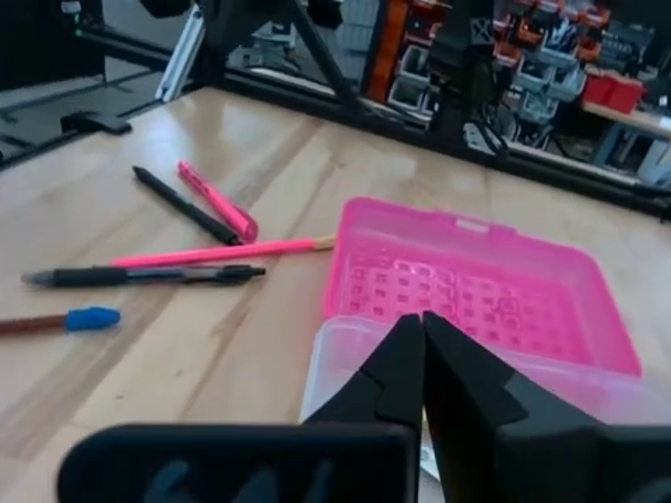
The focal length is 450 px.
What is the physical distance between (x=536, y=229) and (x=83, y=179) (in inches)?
17.57

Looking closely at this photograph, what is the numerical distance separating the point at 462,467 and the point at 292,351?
211 millimetres

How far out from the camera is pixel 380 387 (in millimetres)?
68

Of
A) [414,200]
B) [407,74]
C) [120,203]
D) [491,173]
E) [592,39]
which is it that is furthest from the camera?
[407,74]

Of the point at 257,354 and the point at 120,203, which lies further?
the point at 120,203

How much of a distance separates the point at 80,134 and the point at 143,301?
0.835 ft

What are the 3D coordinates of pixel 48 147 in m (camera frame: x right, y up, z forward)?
(-0.251, 0.092, 0.421)

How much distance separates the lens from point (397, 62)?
2.248 m

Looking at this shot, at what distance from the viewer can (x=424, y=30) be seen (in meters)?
2.159

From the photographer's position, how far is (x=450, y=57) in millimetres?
591

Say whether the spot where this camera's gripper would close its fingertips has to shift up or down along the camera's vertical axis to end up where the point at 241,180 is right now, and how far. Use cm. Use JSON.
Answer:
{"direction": "up", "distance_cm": 8.6}

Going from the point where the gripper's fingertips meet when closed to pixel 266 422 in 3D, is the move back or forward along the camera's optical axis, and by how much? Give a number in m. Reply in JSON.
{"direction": "forward", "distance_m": 0.125}

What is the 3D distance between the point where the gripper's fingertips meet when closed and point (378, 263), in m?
0.258

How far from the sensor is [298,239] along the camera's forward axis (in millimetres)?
378

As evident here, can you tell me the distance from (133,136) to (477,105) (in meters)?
0.437

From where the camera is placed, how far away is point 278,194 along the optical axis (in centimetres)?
43.7

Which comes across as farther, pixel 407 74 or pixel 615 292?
pixel 407 74

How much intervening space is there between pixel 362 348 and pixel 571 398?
0.138 metres

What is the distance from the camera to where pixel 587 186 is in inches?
24.51

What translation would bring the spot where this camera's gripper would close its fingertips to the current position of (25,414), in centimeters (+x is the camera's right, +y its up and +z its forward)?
(-15.8, -5.4, 10.7)

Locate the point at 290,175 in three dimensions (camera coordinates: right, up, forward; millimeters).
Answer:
(-46, 79, 478)

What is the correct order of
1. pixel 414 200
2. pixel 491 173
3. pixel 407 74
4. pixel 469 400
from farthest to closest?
pixel 407 74, pixel 491 173, pixel 414 200, pixel 469 400

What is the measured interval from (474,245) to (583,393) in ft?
0.519

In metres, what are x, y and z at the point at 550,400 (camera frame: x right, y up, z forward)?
(0.031, -0.021, 0.062)

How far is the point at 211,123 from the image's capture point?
0.549 metres

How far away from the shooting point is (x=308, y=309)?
12.16 inches
